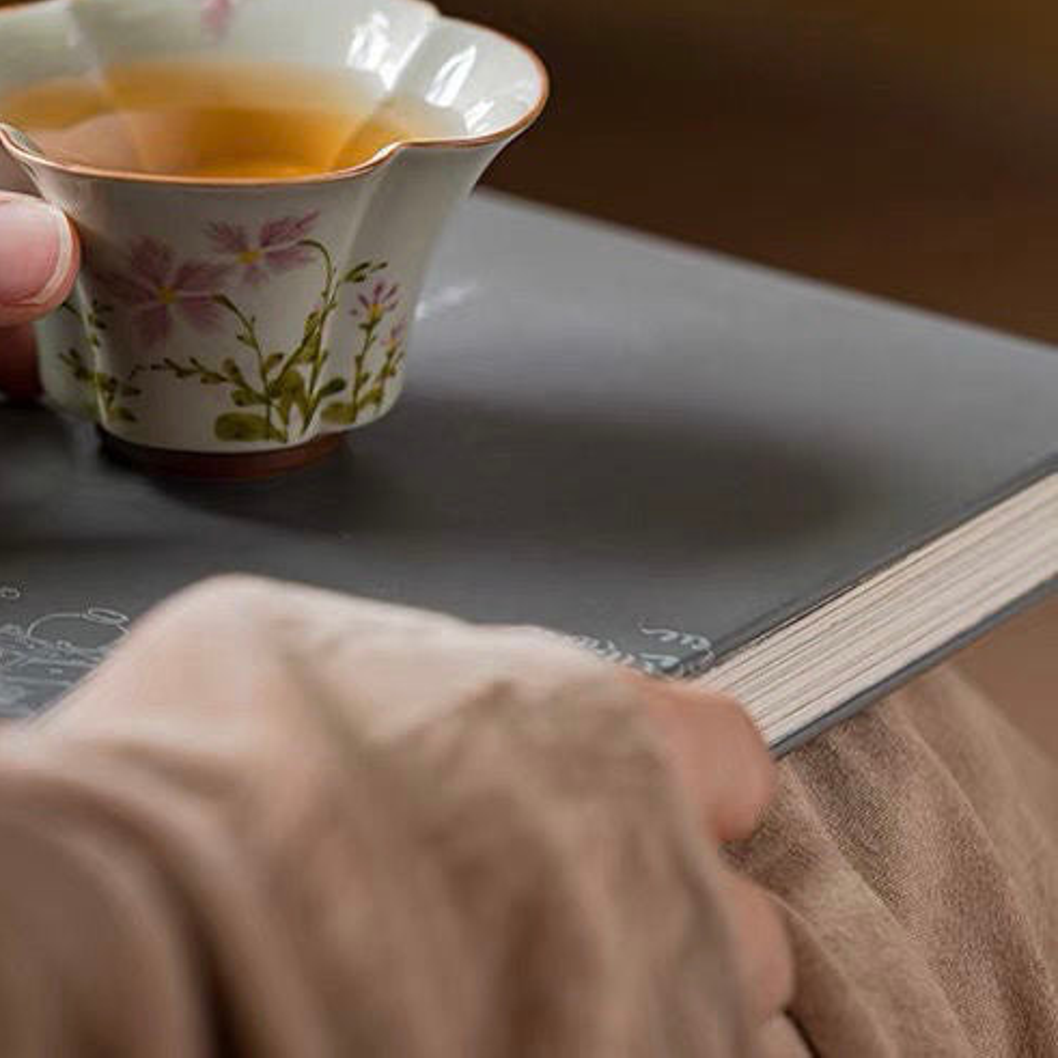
Query: How long is it, the cup foot ring? [cm] Number only.
Result: 2.7
